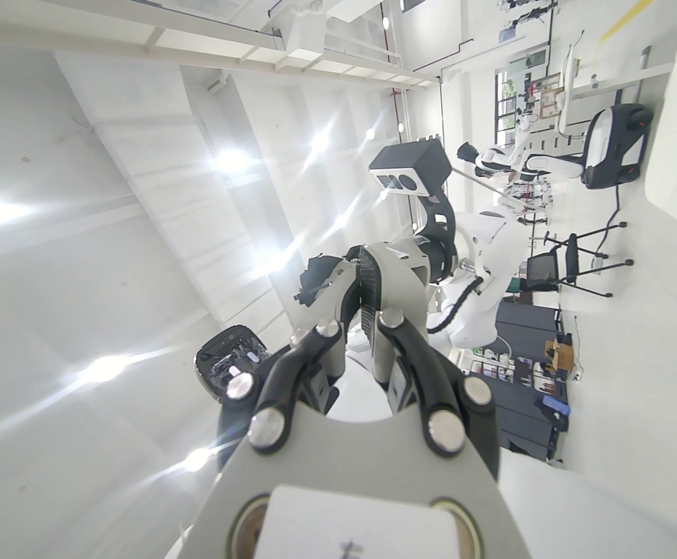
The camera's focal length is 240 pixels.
I'd like the distance from the camera to the spot at pixel (137, 409). Answer in metres.
Answer:
approximately 2.6 m
What's the z-distance of the spot at pixel (636, 393) from the camera (metres)?
Answer:
approximately 1.6 m
Where along the depth axis is the spot at pixel (92, 507), counting from the camera (metres)?
Answer:
approximately 2.3 m
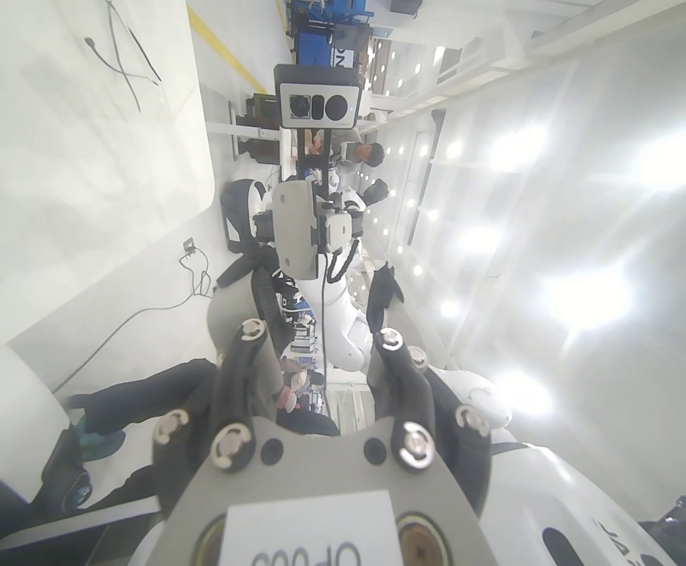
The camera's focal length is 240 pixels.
I'd like the distance from the camera to the spot at pixel (465, 318). Answer in metres.
Answer:
approximately 5.1 m
What's the z-distance of the spot at pixel (51, 248) from the camera (metres)?
Answer:
approximately 0.2 m
Where along the depth axis is the spot at pixel (423, 292), counting from the camera (metres)?
Answer:
approximately 6.1 m
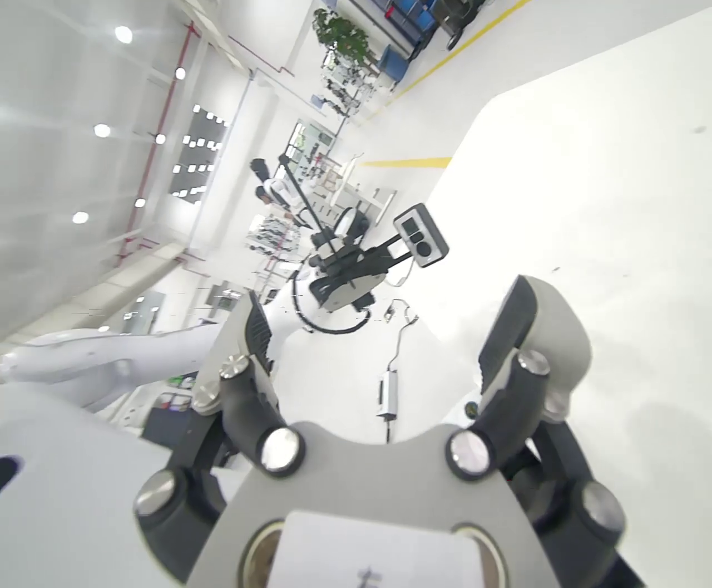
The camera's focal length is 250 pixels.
I'd like the distance from the camera to the spot at pixel (286, 67). Answer in metres.
Answer:
approximately 5.5 m
What's the z-distance of the spot at pixel (230, 187) from the camera (metres)?
Answer:
approximately 6.0 m
Where along the depth axis is the spot at pixel (350, 43), counting from the camera (metres)?
Answer:
approximately 4.3 m
